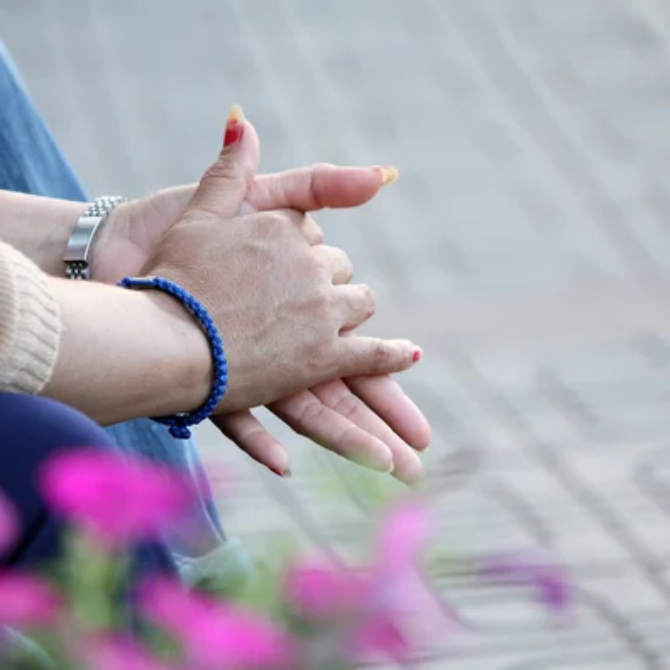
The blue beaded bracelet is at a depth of 40.9in.
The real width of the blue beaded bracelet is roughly 2.4in.
